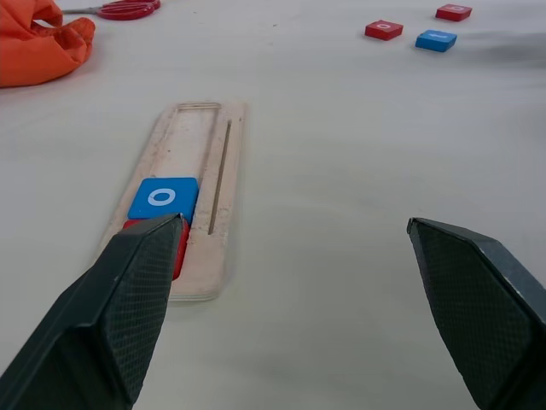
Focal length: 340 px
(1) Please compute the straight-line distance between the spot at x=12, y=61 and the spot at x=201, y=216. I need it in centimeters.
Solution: ~30.0 centimeters.
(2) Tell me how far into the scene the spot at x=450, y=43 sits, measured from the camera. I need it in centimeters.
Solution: ~35.9 centimeters.
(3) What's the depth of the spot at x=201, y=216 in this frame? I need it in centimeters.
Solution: ~18.6 centimeters.
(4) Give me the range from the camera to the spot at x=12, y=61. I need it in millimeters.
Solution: ~327 millimeters.
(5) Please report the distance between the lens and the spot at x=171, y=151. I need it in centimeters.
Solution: ~23.8 centimeters.
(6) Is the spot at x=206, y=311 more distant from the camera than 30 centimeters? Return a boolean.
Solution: False
